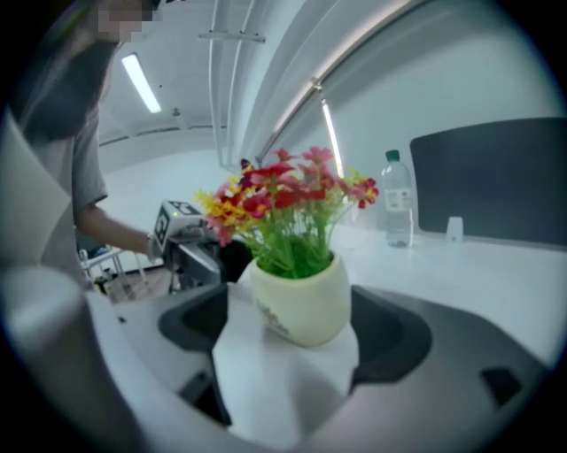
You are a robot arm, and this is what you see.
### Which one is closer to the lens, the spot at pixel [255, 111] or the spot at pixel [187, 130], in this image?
The spot at pixel [255, 111] sits closer.

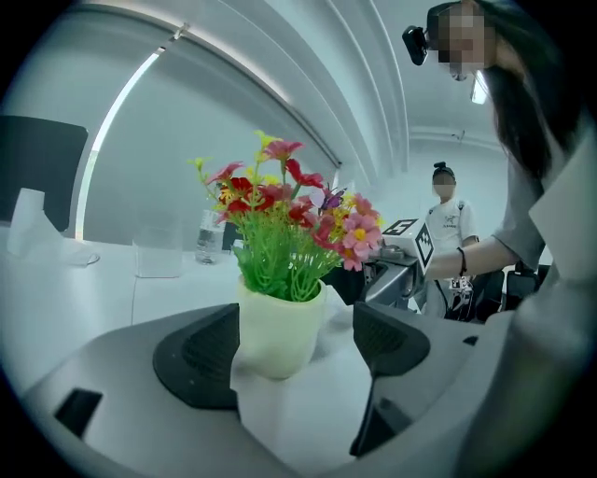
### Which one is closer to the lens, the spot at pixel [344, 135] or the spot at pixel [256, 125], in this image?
The spot at pixel [256, 125] sits closer.

